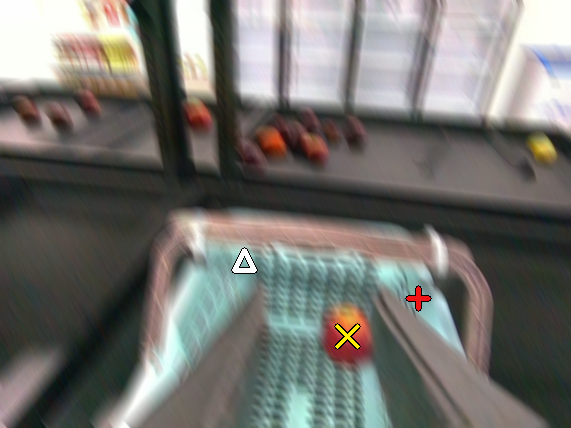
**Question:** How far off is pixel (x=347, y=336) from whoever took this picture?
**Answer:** 20.2 in

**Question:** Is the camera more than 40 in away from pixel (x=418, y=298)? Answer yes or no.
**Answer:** no

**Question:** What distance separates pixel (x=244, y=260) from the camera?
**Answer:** 21.9 in

